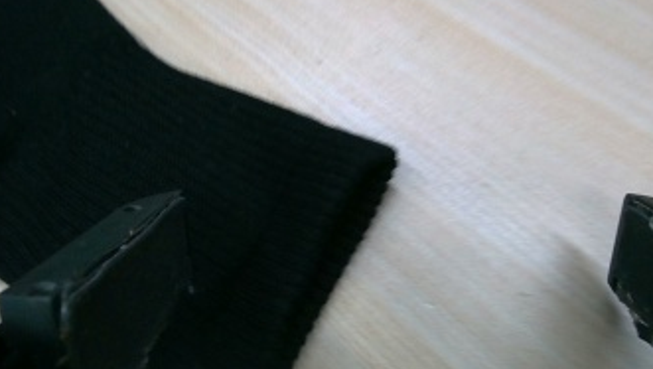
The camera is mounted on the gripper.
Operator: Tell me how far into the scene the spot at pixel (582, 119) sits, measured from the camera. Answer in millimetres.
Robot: 114
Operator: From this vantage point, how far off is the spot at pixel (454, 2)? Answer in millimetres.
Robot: 137
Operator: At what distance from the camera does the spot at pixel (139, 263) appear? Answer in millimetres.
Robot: 70
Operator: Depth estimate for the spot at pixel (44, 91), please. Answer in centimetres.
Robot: 14.4
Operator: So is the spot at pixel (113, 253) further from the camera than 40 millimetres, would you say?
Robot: yes
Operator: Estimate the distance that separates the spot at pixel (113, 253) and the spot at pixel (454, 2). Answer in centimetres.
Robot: 12.4
